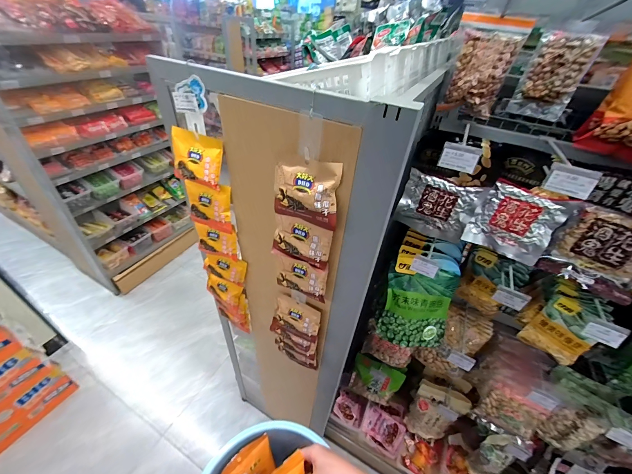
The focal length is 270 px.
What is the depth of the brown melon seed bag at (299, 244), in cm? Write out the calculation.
Endpoints: (275, 229), (330, 251)
Actual size ≈ 10.6 cm
Size in pixels = √((330 - 275)² + (251 - 229)²) = 59 px
Distance from the camera = focal length × actual size / size in pixels = 270 × 10.6 / 59 = 48.5 cm
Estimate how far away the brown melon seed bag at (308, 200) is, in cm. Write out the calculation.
Endpoints: (327, 162), (327, 229)
Actual size ≈ 10.6 cm
Size in pixels = 229 - 162 = 67 px
Distance from the camera = focal length × actual size / size in pixels = 270 × 10.6 / 67 = 42.7 cm
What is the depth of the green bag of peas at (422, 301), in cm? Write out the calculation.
Endpoints: (440, 268), (420, 347)
Actual size ≈ 21.0 cm
Size in pixels = √((440 - 420)² + (347 - 268)²) = 81 px
Distance from the camera = focal length × actual size / size in pixels = 270 × 21.0 / 81 = 70.0 cm
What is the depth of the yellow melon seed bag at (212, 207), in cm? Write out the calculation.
Endpoints: (188, 203), (231, 203)
Actual size ≈ 9.0 cm
Size in pixels = 231 - 188 = 43 px
Distance from the camera = focal length × actual size / size in pixels = 270 × 9.0 / 43 = 56.5 cm
